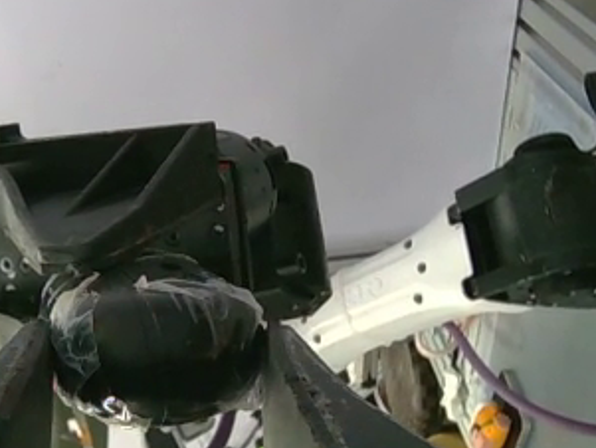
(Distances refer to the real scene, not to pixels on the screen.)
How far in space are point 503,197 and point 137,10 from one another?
1.205 ft

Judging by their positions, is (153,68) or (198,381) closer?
(198,381)

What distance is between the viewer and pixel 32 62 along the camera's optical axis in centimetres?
66.4

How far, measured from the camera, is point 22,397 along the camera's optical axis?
10.2 cm

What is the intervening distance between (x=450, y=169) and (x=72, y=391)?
71.5 centimetres

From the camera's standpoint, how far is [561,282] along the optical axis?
1.415 feet

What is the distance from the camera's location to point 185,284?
0.142 meters

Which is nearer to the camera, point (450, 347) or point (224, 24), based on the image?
point (224, 24)

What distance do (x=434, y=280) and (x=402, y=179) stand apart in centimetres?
33.9

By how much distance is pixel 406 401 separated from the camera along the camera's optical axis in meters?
1.801

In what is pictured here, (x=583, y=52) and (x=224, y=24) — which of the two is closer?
(x=583, y=52)

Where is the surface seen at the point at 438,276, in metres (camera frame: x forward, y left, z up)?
(0.481, -0.082, -0.032)

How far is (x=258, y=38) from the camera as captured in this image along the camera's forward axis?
694 mm

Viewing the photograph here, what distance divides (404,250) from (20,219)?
0.345 meters

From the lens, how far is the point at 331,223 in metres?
0.826

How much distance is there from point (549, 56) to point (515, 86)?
0.074 metres

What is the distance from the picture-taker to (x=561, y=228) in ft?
1.399

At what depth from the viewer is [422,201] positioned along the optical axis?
0.834 m

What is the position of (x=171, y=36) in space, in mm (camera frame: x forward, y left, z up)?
(677, 112, 165)

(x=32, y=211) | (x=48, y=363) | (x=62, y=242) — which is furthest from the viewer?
(x=32, y=211)

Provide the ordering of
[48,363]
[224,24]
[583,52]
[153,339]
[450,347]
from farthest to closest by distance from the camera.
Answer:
[450,347] > [224,24] > [583,52] > [153,339] > [48,363]

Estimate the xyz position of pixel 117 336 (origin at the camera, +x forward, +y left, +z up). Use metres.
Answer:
(0.132, 0.031, -0.019)

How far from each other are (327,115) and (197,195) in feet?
1.841
